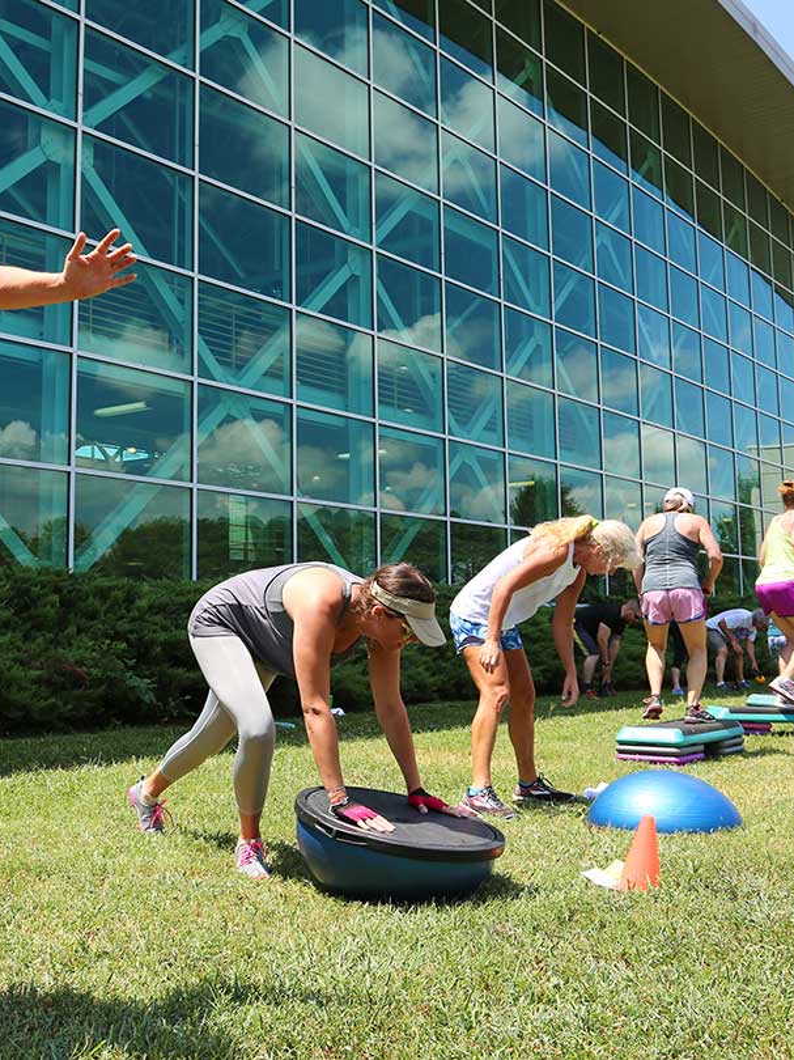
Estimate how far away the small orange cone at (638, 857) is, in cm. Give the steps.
Endpoints: (642, 817), (642, 891)
Real size ≈ 33.2 cm
Apparent size = 891 − 817 = 74 px
Focal length ≈ 1080 px
Depth = focal length × real size / apparent size = 1080 × 33.2 / 74 = 484.5 cm
